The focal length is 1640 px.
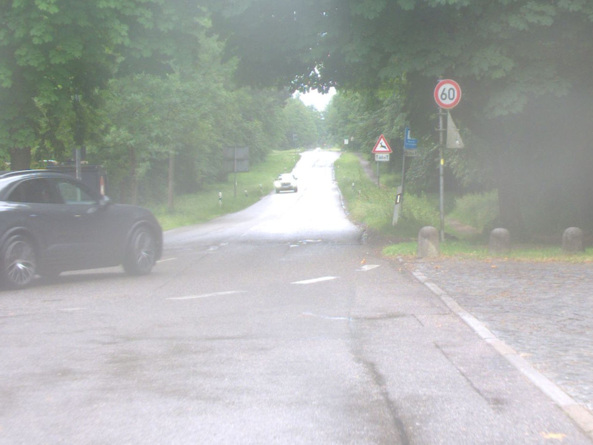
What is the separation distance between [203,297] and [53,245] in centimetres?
380

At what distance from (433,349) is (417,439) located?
15.3 feet

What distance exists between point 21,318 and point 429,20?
19.6 m

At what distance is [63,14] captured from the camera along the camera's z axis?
121 ft

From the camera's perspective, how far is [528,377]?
1174cm

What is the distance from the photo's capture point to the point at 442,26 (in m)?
35.4

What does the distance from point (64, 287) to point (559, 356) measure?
10288 millimetres

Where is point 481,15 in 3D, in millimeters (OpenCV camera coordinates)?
(3978, -4434, 35145)

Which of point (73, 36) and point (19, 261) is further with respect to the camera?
point (73, 36)

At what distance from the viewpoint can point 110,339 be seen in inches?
574

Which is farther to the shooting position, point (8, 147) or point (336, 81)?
point (336, 81)

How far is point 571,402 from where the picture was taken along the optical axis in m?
10.2

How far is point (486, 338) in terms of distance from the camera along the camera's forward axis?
47.9ft

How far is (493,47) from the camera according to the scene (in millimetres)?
35107

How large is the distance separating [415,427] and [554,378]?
7.55 feet

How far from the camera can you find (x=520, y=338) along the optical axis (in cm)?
1454

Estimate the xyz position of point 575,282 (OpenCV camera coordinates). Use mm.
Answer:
(3655, 775, 21427)

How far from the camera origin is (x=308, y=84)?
44.1m

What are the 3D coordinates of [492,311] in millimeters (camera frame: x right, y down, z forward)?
(2092, 948, 17451)

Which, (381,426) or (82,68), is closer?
(381,426)

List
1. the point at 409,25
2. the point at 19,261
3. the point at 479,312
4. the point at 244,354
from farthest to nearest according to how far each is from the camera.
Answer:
the point at 409,25
the point at 19,261
the point at 479,312
the point at 244,354

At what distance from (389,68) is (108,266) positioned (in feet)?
51.2

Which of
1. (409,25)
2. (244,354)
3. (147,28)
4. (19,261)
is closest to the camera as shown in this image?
(244,354)
